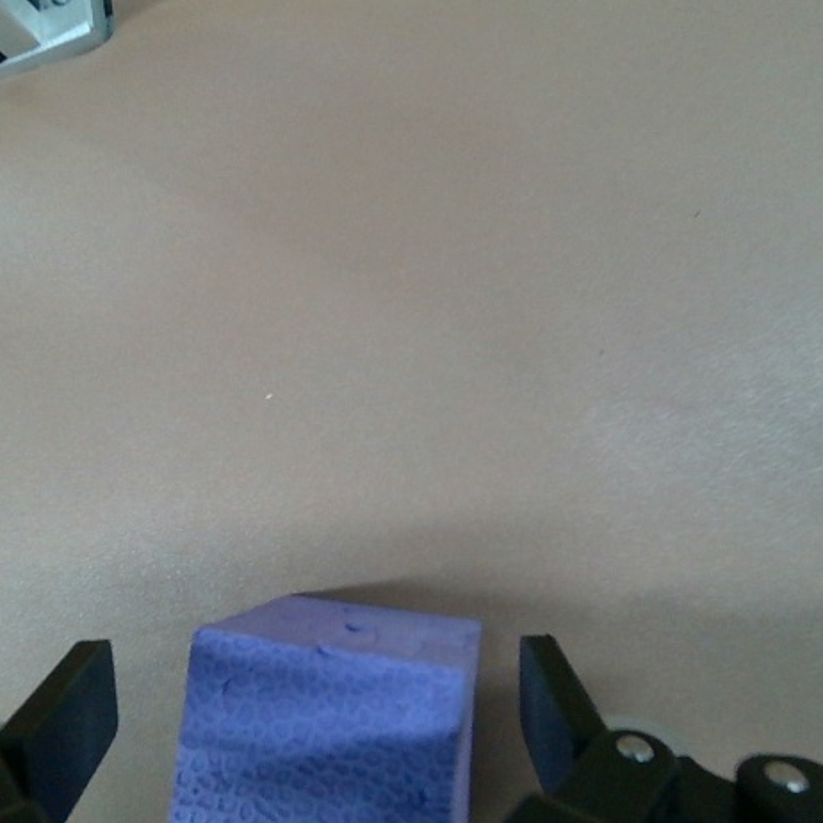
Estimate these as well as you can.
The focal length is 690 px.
- gripper lateral delta to the purple block near <326, 715> (centimetres; use signs: + is left): -0.3
- the purple block near <326, 715> range from camera (centimetres): 14.0
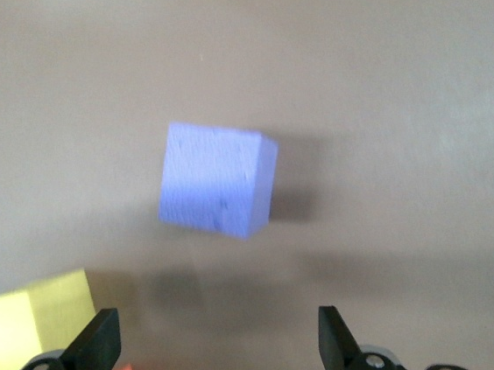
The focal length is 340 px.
- gripper lateral delta to the yellow block near <34, 319> (centimetres; count left as positive): 14.3
- the purple block near <219, 170> range from camera (centimetres): 20.0
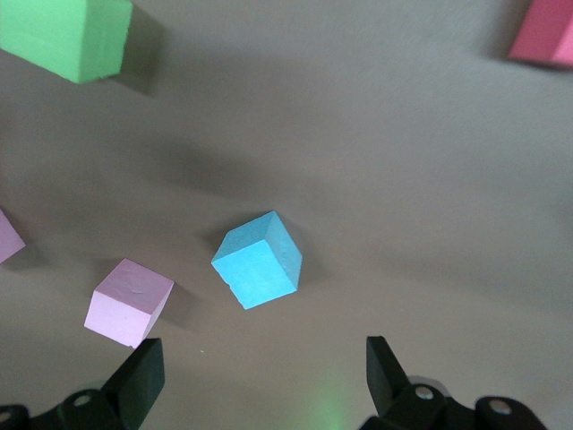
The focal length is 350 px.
- gripper lateral delta to the blue block near <257, 259> (centimetres; use signs: + is left): 1.5
- the blue block near <257, 259> range from camera (centimetres): 30.7
